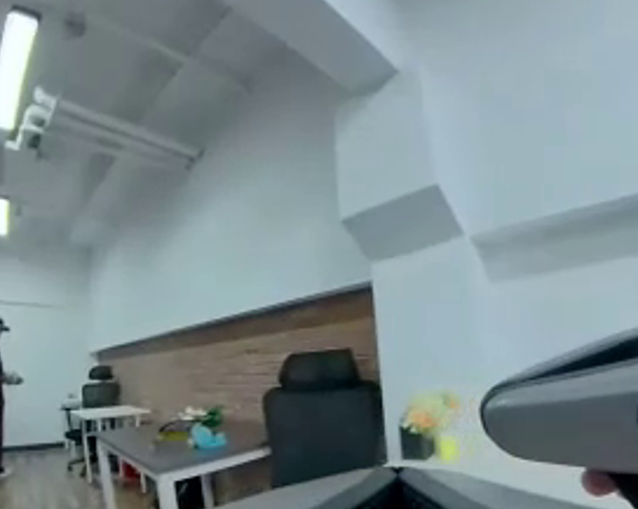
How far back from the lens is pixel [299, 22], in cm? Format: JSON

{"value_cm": 107.2}

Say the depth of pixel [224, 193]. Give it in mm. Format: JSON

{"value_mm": 2468}

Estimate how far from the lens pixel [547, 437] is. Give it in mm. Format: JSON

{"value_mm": 85}

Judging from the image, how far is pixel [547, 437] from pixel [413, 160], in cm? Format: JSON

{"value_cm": 114.4}

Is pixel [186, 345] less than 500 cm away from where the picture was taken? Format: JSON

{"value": true}

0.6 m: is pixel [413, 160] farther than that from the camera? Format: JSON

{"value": true}

